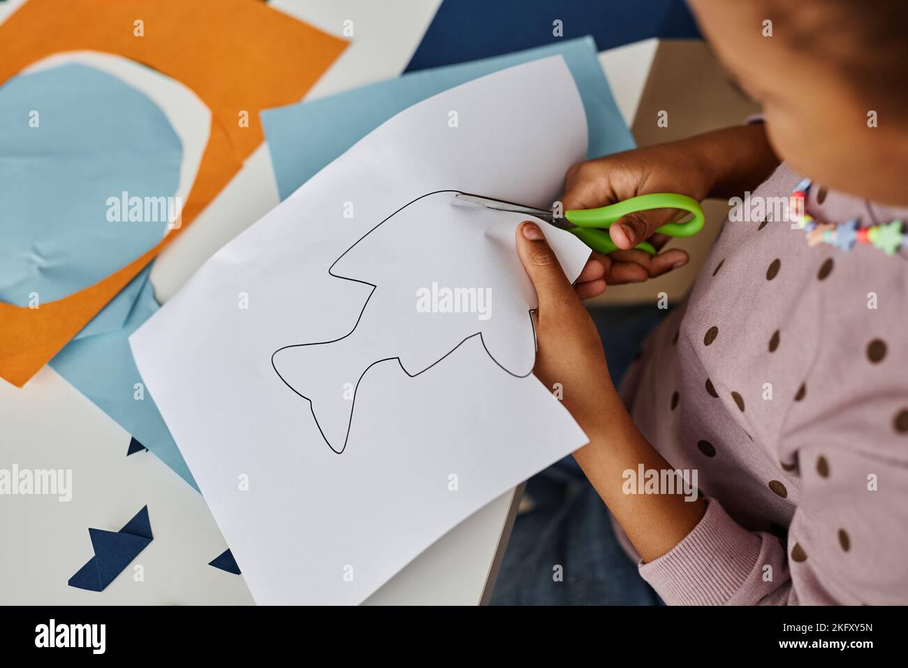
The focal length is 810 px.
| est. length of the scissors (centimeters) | 13 |
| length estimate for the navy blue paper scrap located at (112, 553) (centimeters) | 5 |
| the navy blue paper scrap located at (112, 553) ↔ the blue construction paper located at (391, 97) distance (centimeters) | 29 |
